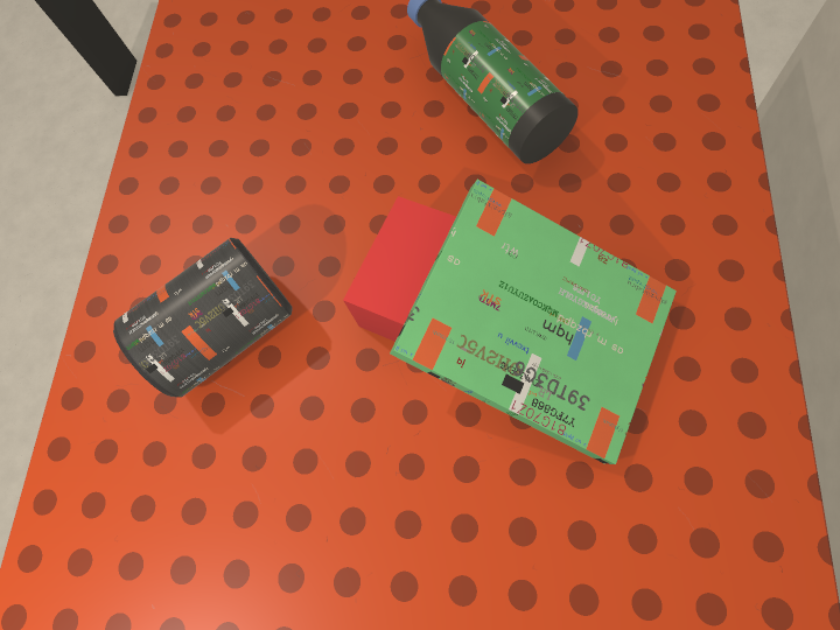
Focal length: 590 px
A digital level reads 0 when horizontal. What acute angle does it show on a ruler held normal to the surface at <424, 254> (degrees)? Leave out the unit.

90

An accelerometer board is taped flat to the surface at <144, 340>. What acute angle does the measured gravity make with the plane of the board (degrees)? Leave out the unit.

78

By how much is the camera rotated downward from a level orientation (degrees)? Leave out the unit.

69

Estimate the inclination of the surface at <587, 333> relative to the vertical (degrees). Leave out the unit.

69

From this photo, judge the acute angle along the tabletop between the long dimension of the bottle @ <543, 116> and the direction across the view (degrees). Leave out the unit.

56

